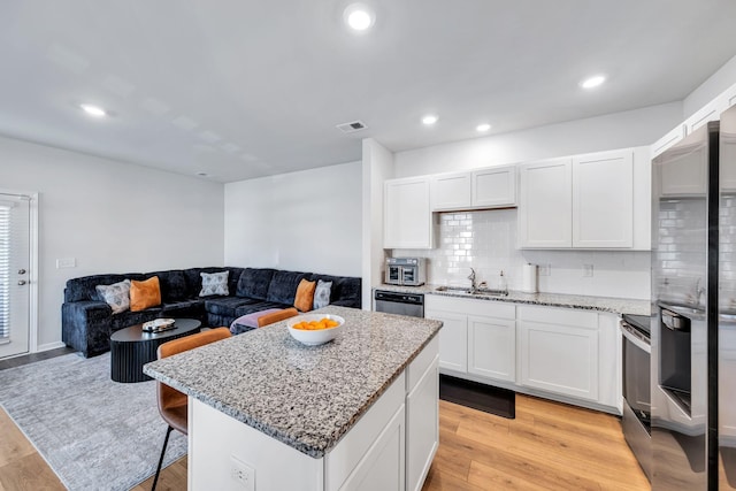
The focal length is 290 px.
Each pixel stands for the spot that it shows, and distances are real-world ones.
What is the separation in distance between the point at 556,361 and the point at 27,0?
13.8 ft

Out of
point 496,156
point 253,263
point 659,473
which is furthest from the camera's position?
point 253,263

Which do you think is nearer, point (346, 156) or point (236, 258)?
point (346, 156)

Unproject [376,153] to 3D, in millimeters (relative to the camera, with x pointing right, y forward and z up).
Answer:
(104, 3516, 1114)

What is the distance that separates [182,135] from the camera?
3.35 meters

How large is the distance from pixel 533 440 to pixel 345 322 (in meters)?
1.61

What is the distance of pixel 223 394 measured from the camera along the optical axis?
3.24ft

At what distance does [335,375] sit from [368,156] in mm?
2757

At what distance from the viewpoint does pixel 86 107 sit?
8.79ft

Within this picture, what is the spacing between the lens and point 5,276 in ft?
11.4

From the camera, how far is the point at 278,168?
191 inches

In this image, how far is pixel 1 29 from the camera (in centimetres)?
171

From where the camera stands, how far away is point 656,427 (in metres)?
1.41

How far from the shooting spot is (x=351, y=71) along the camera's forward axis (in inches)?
83.5

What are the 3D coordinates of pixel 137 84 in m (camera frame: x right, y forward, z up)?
(-1.82, 2.29, 1.27)

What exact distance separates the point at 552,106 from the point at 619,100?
519 mm

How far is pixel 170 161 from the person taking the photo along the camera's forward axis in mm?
4410

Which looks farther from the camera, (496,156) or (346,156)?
(346,156)

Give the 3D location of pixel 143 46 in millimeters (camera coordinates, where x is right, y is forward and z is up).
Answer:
(-1440, 1859, 1274)

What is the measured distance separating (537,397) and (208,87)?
154 inches

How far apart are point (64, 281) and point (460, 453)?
17.0 ft

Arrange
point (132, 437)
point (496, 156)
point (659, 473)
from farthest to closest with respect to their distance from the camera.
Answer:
point (496, 156) > point (132, 437) > point (659, 473)
